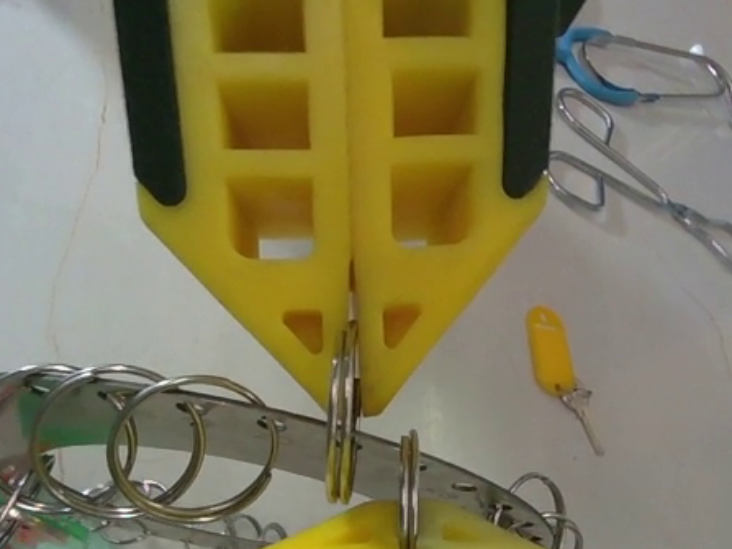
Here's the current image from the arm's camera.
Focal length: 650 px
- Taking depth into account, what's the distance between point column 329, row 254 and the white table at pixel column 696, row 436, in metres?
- Roughly 0.322m
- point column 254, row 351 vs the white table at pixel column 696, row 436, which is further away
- The white table at pixel column 696, row 436
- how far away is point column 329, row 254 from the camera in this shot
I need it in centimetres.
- Roughly 8.1cm
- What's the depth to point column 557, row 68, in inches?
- Roughly 17.4in
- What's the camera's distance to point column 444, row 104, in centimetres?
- Roughly 8.3cm
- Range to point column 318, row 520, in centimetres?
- Roughly 23.1cm
